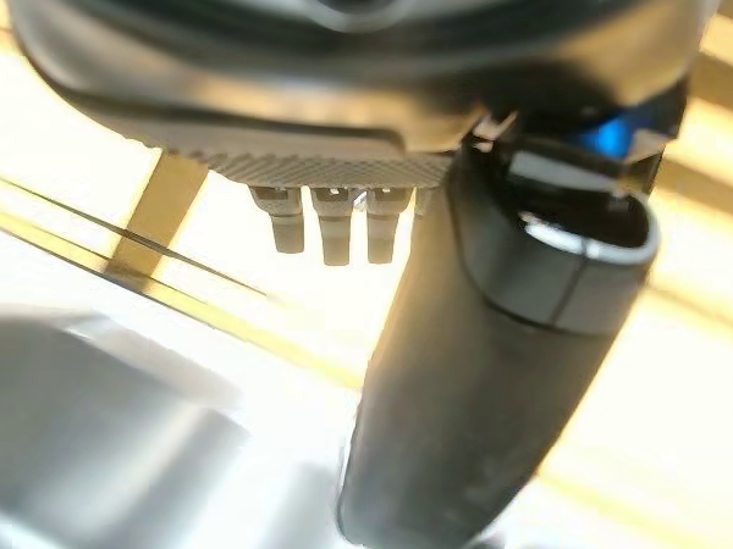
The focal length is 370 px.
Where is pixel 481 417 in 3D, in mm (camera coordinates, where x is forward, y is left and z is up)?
(62, -20, -25)

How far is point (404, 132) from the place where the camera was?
5.7cm

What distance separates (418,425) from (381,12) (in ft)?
0.212

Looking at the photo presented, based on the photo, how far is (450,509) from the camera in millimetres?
75

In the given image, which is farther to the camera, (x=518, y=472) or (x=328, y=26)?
(x=518, y=472)

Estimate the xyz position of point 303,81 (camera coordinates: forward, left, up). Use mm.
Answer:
(50, 8, 26)

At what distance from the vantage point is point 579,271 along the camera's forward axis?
49mm

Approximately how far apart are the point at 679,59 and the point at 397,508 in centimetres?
9.3

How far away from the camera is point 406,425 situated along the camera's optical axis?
7.1cm

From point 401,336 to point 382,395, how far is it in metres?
0.014

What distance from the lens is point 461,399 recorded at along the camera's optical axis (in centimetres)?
6.2

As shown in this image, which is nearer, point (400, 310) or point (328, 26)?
point (328, 26)

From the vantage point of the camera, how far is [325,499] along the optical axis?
32.8 cm

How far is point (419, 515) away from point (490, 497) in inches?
0.64

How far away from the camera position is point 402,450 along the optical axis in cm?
7.3

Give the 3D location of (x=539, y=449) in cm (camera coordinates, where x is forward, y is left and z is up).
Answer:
(6.4, -3.1, -3.2)

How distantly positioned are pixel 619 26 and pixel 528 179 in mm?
20

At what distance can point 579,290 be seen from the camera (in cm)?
4.9

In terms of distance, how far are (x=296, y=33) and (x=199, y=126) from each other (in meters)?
0.024

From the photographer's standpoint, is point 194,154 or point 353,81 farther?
point 194,154

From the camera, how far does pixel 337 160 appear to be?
0.228 feet
